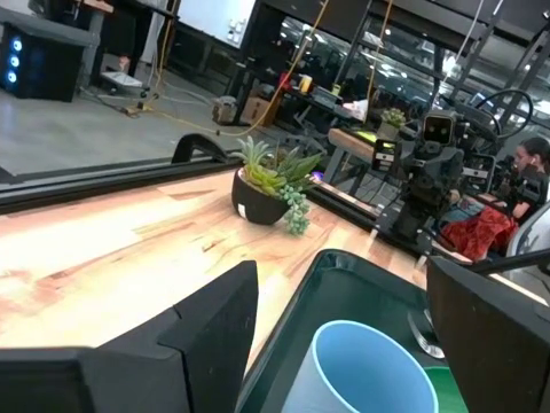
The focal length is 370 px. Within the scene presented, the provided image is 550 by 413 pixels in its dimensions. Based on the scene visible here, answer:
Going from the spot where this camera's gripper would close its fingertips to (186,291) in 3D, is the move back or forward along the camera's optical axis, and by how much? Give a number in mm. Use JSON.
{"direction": "forward", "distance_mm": 270}

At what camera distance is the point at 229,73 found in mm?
5223

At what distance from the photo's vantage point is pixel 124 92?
4.012 meters

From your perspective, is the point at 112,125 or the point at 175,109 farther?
the point at 175,109

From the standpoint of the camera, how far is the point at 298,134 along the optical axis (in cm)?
505.9

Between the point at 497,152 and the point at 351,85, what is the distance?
4475 mm

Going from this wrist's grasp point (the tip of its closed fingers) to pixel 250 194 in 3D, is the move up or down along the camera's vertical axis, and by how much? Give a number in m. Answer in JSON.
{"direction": "up", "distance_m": 0.038}

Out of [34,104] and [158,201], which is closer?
[158,201]

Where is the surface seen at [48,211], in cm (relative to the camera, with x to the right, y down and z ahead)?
(-23.7, 0.5, 40.8)

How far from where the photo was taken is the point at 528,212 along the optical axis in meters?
2.339

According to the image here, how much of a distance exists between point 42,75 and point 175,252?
329.2 centimetres

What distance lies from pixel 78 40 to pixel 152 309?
11.516 feet

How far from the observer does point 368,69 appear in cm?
465.7

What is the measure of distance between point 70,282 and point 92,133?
9.587ft

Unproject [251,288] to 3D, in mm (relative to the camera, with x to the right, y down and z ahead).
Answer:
(-6, 21, 94)

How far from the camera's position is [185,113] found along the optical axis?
4435 millimetres

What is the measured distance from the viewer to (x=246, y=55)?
4.396m

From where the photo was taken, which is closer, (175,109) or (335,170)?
(335,170)

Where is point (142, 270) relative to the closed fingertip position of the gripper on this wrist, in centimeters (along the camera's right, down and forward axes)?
(-15.1, 4.4, 27.5)

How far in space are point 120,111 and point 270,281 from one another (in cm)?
364.4

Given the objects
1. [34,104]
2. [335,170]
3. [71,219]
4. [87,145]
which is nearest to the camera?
[71,219]

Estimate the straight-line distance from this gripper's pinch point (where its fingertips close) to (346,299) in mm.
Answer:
390

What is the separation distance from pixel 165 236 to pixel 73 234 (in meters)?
0.096

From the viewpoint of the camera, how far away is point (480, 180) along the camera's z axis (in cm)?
51.9

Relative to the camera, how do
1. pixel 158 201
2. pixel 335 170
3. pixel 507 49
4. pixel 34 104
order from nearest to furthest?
pixel 158 201, pixel 335 170, pixel 34 104, pixel 507 49

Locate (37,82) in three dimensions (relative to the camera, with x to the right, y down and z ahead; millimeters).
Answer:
(-1839, -966, 3030)

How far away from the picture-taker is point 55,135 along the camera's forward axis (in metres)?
2.653
